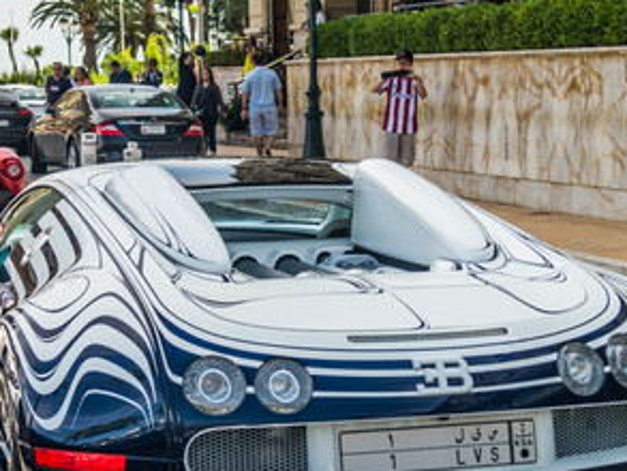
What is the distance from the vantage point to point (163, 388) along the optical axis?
12.5 feet

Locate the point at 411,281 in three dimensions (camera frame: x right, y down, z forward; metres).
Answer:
(0.28, 0.13, 4.45)

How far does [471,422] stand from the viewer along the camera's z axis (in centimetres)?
388

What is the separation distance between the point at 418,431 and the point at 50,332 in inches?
41.6

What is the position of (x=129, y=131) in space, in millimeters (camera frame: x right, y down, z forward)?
(-2557, -1446, 21601)

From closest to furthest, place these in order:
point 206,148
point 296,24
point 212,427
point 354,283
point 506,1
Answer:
point 212,427 → point 354,283 → point 506,1 → point 206,148 → point 296,24

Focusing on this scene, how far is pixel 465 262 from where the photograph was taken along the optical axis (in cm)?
478

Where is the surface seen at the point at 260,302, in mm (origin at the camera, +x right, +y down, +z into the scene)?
(-142, 179, 4131)

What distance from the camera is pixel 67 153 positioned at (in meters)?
22.7

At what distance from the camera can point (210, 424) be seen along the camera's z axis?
3.76 m

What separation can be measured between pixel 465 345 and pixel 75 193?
5.62 feet

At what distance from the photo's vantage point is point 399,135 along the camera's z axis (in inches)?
713

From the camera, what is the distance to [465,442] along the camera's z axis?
3873mm

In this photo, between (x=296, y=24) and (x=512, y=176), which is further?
(x=296, y=24)

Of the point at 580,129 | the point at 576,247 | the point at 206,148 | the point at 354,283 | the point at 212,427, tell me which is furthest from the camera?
the point at 206,148

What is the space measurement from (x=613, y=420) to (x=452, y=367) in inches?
18.7

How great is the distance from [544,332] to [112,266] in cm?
124

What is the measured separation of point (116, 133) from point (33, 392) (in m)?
17.8

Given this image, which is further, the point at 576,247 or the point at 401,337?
the point at 576,247

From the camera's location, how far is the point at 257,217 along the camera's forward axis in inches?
215

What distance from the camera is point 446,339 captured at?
400 cm

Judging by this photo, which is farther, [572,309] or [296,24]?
[296,24]

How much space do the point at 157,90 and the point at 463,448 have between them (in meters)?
19.4
